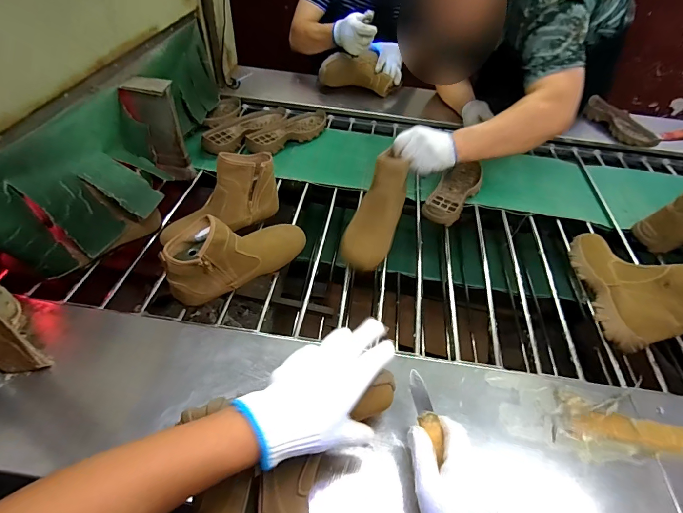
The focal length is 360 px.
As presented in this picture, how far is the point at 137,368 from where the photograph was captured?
1.758ft

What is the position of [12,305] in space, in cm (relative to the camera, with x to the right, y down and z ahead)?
(-47.9, 7.1, 52.8)

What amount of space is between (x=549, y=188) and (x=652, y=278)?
0.402 metres

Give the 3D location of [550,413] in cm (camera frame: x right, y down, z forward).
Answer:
(30.4, 22.9, 52.8)

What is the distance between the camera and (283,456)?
0.343 m

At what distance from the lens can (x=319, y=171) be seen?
0.978 metres

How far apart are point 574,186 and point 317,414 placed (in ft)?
3.200

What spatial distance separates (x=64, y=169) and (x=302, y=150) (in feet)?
1.824

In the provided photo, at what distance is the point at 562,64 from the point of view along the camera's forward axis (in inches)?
29.09

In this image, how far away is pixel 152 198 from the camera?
69.4 cm

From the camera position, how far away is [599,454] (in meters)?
0.496

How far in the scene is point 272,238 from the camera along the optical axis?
0.665 meters

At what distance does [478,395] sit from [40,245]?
725mm

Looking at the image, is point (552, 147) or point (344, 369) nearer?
point (344, 369)

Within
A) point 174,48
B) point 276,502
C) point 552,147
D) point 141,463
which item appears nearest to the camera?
point 141,463

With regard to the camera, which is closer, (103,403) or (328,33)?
(103,403)

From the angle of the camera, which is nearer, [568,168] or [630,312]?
[630,312]

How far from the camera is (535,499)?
0.440 m

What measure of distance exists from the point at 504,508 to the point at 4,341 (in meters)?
0.636

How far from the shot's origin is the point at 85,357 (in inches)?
21.40

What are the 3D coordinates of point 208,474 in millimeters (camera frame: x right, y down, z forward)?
(-115, 188, 312)

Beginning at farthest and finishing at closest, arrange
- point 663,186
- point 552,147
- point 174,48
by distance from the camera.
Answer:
1. point 552,147
2. point 663,186
3. point 174,48

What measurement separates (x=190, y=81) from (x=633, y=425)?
115.2cm
